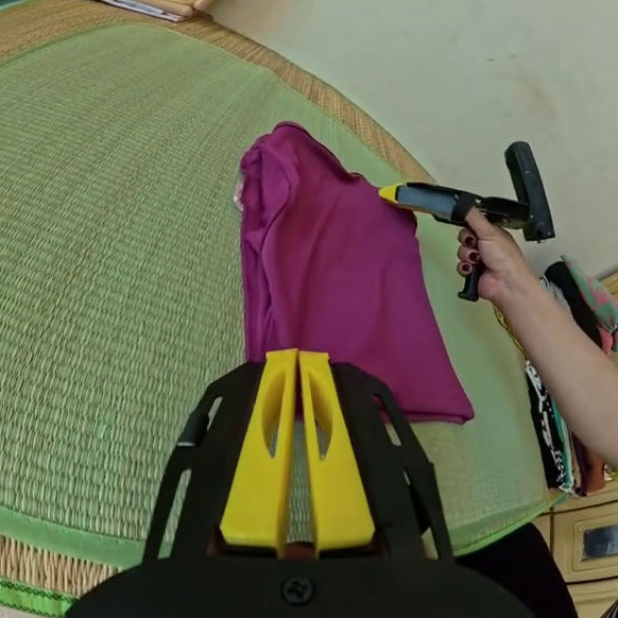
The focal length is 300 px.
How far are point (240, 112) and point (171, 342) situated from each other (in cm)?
39.9

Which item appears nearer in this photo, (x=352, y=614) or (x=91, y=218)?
(x=352, y=614)

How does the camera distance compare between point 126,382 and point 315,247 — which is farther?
point 315,247

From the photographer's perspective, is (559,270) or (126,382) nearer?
(126,382)

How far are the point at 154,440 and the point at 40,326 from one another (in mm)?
103

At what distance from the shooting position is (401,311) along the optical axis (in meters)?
0.37

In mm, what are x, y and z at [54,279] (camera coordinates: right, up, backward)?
(-171, 28, -160)

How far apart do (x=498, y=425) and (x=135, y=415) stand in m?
0.56

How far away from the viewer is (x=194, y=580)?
0.04 metres

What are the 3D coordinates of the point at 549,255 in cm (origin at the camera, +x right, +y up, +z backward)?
(118.1, 31.9, -121.4)

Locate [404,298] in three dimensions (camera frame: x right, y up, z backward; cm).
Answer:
(12.6, 1.6, -39.0)

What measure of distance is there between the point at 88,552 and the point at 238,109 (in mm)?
541

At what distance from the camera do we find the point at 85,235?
0.19m

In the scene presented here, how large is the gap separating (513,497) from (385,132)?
1057 millimetres

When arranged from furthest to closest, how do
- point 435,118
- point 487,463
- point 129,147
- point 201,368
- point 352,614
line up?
point 435,118
point 487,463
point 129,147
point 201,368
point 352,614

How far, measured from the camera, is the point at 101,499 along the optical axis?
114 millimetres

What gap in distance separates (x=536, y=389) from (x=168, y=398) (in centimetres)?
97.5

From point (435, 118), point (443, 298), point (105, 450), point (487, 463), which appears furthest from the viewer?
point (435, 118)

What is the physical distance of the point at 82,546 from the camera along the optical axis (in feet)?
0.30

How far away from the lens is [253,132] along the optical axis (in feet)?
1.31

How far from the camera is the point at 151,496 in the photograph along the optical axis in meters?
0.13

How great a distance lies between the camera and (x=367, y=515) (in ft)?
0.19

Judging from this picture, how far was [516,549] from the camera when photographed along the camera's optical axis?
12.48 inches
